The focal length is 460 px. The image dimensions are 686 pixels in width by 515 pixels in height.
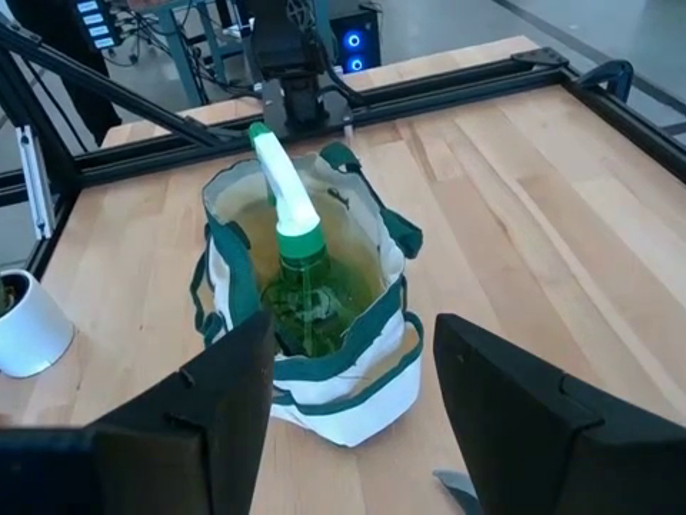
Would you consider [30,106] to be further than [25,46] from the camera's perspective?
Yes

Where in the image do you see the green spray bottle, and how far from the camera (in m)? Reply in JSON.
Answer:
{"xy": [299, 258], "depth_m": 0.300}

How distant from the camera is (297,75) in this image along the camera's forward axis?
1.987 ft

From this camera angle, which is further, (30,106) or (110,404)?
(30,106)

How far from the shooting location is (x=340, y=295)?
310 millimetres

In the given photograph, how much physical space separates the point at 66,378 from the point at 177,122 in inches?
14.27

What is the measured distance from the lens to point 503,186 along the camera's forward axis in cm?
52.3

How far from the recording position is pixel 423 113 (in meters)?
0.663

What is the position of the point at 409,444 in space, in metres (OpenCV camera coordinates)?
(0.047, 0.133, 0.332)

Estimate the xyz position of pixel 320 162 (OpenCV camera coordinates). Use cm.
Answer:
(-1.7, -7.1, 34.6)

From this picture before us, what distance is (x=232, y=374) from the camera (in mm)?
73

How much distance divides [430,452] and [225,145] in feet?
1.620

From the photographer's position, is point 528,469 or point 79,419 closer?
point 528,469

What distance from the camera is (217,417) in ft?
0.204

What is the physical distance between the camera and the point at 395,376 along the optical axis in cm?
26.9

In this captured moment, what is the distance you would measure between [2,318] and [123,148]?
37.4 cm

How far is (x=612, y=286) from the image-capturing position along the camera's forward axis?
40.5cm

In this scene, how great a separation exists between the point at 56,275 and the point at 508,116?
60.1cm
